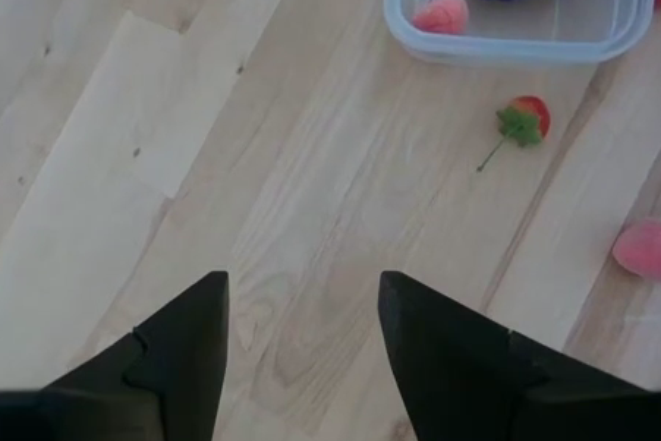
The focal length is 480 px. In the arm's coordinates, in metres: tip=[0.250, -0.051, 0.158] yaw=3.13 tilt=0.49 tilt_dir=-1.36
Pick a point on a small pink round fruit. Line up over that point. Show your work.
Small pink round fruit: pixel (652, 252)
Spot straight below the gripper: (317, 283)
Gap right in the image: about 0.167 m
Gap up in the image: about 0.016 m
Image right, in the arm's axes = (cos(yaw), sin(yaw)) = (cos(3.13), sin(3.13)) = (-1.000, 0.012)
Image up, in the arm's axes = (-sin(yaw), cos(yaw)) = (-0.012, -1.000)
Move = gap right * image right + gap up * image up = 0.167 * (-1.000, 0.012) + 0.016 * (-0.012, -1.000) = (-0.167, -0.014) m
Target = tip + move = (0.250, -0.051) + (-0.167, -0.014) = (0.083, -0.065) m
Length of the move = sqrt((-0.167)^2 + (-0.014)^2) = 0.168 m
Lined up before the move (within 0.02 m)? 0.168 >= 0.02, so no
